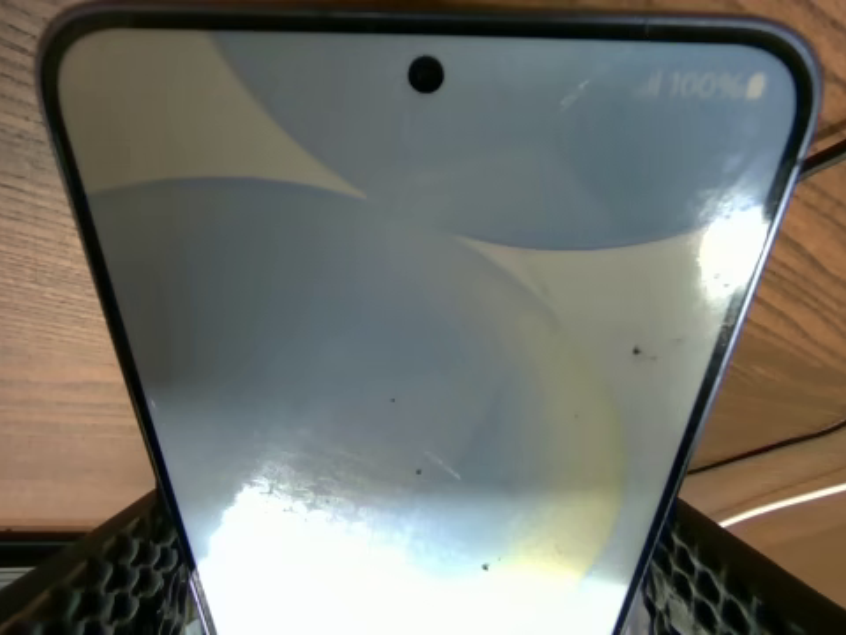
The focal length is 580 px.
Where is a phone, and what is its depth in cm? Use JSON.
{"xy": [429, 212], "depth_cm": 6.2}
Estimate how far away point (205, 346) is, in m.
0.070
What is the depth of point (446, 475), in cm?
8.1
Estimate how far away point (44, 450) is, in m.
0.243
